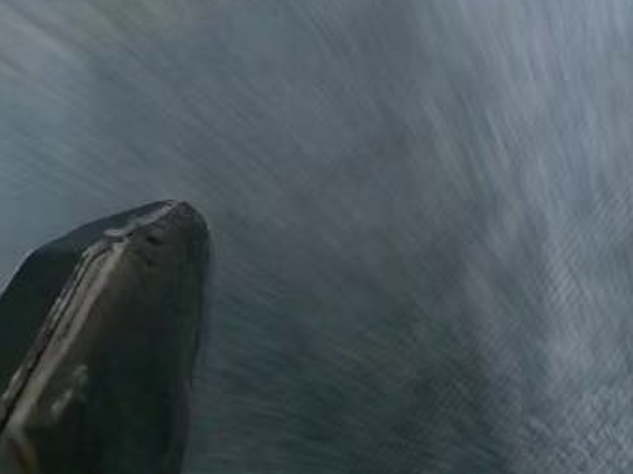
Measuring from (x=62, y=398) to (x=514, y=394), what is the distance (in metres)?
0.055

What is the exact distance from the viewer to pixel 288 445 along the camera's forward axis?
0.097 metres

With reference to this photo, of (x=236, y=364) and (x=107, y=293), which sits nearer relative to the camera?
(x=107, y=293)

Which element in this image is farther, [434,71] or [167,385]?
[434,71]

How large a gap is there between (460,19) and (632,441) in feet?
0.210

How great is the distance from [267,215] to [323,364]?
0.88 inches

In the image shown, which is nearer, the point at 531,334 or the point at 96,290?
the point at 96,290

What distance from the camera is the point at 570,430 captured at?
0.306ft

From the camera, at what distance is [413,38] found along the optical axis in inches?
4.27

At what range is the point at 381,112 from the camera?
0.348 ft

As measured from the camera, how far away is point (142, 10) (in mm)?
117

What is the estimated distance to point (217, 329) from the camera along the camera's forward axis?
0.103 m

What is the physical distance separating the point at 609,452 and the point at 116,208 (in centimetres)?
7.5

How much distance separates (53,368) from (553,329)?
0.061 meters

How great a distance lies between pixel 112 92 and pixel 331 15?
0.035 meters

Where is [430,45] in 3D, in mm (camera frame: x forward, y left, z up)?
(108, -17, 29)

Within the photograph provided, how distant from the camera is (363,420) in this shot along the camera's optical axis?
9.7 cm

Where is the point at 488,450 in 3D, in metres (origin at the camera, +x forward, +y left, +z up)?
(0.094, -0.022, -0.027)

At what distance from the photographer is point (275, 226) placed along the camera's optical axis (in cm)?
10.5

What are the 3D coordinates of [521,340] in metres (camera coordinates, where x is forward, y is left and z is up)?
(0.096, -0.027, -0.014)

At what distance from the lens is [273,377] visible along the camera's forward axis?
100 millimetres
